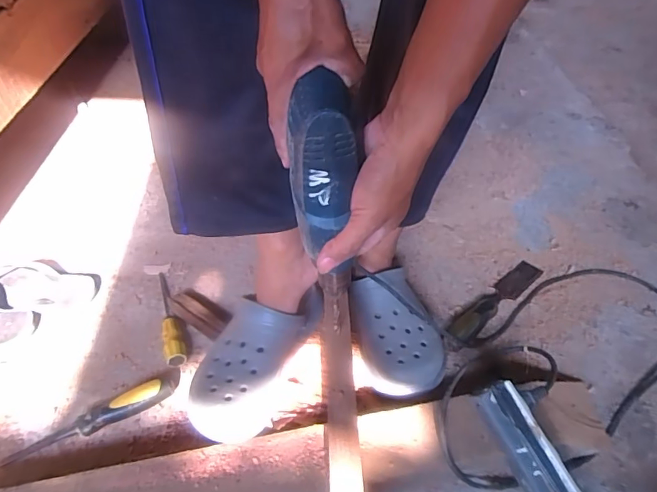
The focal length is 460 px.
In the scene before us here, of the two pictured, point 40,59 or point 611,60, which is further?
point 611,60

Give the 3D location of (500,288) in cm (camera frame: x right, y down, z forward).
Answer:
(27.7, 6.9, 76.0)

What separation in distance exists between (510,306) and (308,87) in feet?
1.751

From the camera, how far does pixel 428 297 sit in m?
0.756

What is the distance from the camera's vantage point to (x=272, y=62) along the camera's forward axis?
13.99 inches

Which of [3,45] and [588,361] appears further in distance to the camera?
[3,45]

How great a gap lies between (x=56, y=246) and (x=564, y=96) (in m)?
1.342

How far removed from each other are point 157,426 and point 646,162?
1.130m

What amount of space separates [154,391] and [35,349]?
251 millimetres

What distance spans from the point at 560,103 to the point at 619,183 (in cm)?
32.9

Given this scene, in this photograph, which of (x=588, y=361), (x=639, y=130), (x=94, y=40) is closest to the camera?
(x=588, y=361)

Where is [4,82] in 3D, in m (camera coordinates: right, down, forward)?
(-0.693, -0.350, 0.928)

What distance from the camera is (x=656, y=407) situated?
624mm

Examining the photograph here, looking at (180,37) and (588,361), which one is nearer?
(180,37)

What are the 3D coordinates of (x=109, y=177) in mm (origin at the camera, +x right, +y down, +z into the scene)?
(-651, -203, 1311)

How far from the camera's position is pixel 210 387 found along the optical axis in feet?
1.800

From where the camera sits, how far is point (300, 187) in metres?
0.381

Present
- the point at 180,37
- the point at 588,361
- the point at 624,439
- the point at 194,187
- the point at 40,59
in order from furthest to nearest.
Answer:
the point at 40,59 > the point at 588,361 > the point at 624,439 > the point at 194,187 > the point at 180,37

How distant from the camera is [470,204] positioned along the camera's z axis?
91.5 cm

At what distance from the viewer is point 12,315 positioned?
736 millimetres

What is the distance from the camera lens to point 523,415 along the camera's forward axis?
50.3 cm

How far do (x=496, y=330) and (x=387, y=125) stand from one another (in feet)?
1.524

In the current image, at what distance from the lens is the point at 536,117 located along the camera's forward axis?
113.2cm
